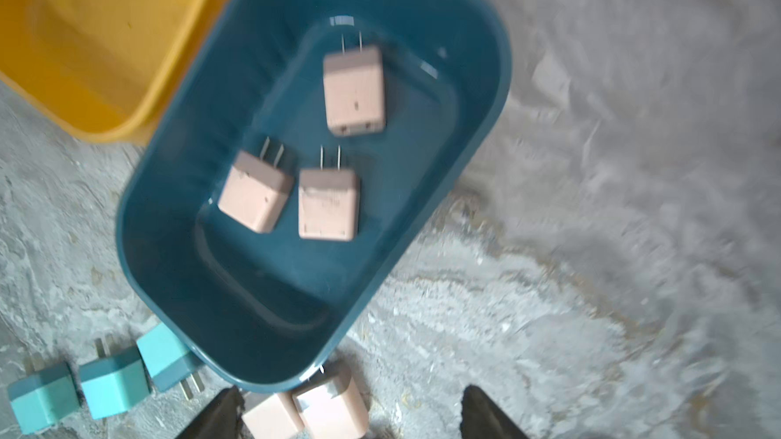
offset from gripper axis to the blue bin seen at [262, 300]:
8cm to the left; 7cm down
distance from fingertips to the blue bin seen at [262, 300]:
17cm
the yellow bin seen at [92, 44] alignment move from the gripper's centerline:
25cm to the left; 12cm up
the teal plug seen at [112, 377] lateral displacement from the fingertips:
21cm to the left
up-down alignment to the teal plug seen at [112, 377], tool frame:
12cm down
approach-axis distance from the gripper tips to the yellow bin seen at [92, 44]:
27cm
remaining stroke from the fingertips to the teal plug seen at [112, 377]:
11cm
